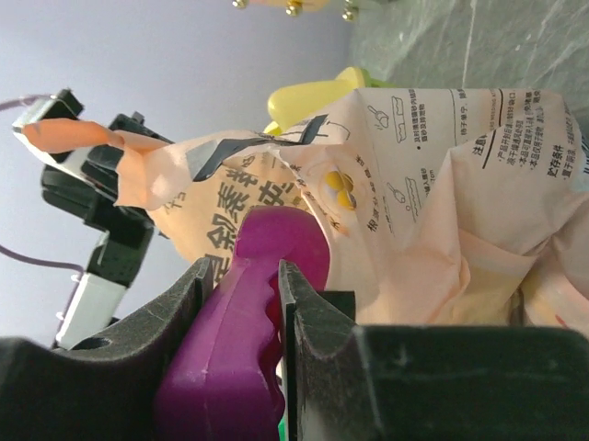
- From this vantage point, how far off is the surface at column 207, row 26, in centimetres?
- 80.9 cm
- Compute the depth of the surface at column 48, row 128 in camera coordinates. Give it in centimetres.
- 29.6 cm
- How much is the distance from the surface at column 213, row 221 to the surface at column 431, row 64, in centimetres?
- 32.4 cm
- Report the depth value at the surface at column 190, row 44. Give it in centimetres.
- 81.2 cm
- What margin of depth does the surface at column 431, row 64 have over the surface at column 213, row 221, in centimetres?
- 21.2 cm
